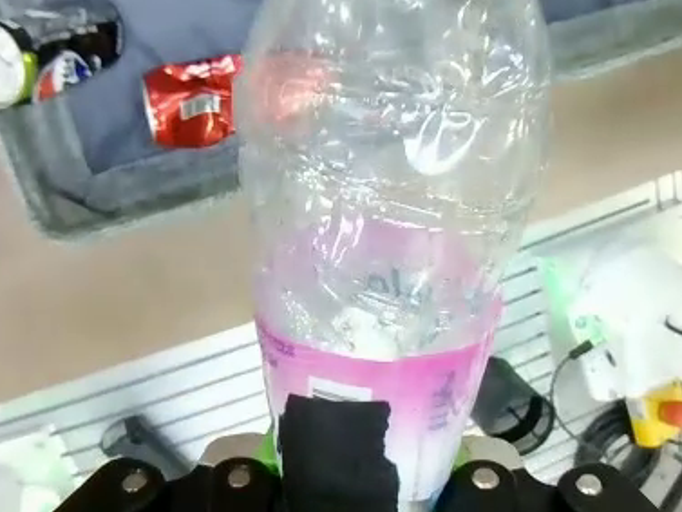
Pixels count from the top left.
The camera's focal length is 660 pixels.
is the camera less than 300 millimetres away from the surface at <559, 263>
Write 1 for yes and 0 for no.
0
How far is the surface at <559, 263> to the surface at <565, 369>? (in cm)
14.0
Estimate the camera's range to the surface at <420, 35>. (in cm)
8.1
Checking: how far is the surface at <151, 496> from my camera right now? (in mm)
100
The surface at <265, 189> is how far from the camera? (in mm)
90
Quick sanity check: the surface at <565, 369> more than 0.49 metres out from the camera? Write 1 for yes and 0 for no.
1
